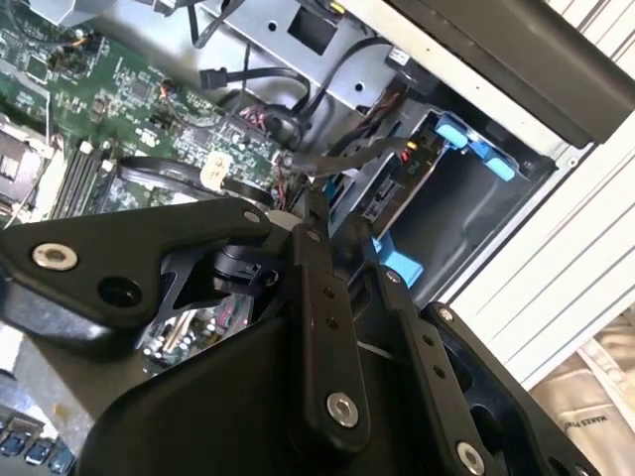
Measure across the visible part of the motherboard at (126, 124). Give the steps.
Real span ≈ 11.7 cm
Edge pixels: (85, 189), (160, 71)
Apparent span = sqrt((160 - 85)^2 + (189 - 71)^2) = 140 px
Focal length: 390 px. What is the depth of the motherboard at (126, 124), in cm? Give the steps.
Distance from the camera = focal length * real span / apparent span = 390 * 11.7 / 140 = 32.6 cm
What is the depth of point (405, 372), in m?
0.083
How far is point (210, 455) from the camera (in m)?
0.055
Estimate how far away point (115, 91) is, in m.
0.313
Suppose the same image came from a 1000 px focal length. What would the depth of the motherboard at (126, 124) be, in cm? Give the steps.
Distance from the camera = focal length * real span / apparent span = 1000 * 11.7 / 140 = 83.6 cm
